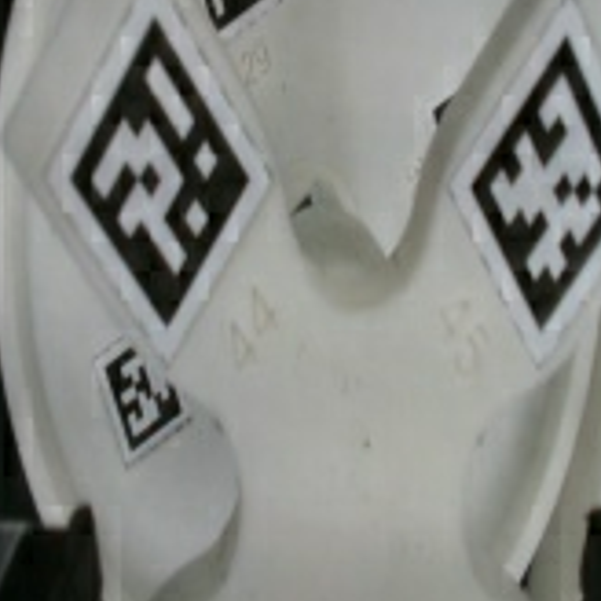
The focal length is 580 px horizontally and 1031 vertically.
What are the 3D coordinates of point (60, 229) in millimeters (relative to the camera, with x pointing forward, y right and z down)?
(90, -37, -6)

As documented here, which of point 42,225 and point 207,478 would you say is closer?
point 42,225

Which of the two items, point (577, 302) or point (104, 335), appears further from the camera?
point (104, 335)

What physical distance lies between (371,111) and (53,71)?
0.131m

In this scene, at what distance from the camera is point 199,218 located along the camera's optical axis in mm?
90

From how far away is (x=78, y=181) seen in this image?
0.088 m

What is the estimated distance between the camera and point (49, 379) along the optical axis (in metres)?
0.203

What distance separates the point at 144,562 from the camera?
8.51 inches

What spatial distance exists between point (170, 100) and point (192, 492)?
142mm

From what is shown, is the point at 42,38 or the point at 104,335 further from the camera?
the point at 104,335

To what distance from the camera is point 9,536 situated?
0.076 metres

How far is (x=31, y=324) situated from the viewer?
0.646ft

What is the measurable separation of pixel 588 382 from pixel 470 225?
0.139 meters

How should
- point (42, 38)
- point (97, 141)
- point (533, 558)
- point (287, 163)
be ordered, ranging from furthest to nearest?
1. point (533, 558)
2. point (287, 163)
3. point (42, 38)
4. point (97, 141)

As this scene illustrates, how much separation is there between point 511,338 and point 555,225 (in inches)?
0.49

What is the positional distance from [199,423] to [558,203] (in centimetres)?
14.6

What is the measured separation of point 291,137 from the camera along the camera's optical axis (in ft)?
0.652

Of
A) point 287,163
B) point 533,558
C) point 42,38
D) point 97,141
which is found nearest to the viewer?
point 97,141

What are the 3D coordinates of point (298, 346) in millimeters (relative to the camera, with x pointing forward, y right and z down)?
(94, 0, 4)

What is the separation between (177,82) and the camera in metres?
0.086

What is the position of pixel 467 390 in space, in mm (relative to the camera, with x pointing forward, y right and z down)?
(98, 28, 8)

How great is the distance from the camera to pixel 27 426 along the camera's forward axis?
0.646 ft

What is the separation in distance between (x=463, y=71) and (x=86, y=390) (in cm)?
14.6
